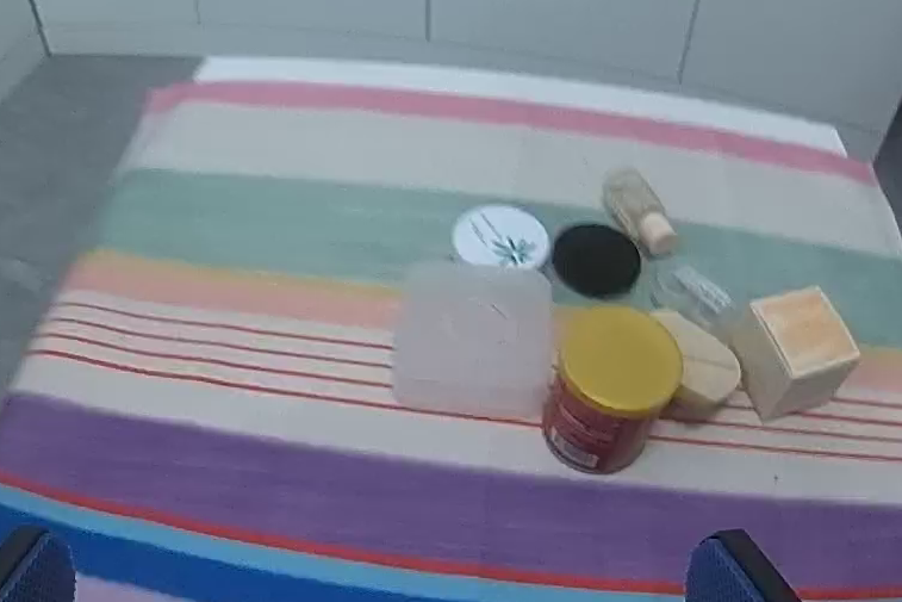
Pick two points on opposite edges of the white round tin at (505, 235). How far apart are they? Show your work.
Actual span: about 5.8 cm
Opposite edges: (451, 232), (549, 239)
Apparent span = sqrt((549 - 451)^2 + (239 - 232)^2) = 98 px
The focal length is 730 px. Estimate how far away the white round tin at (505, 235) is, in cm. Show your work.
Distance = focal length * actual span / apparent span = 730 * 5.8 / 98 = 43.2 cm
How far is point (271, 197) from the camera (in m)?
0.469
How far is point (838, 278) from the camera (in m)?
0.415
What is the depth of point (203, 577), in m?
0.313
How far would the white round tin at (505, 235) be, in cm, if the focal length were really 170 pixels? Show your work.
Distance = focal length * actual span / apparent span = 170 * 5.8 / 98 = 10.1 cm
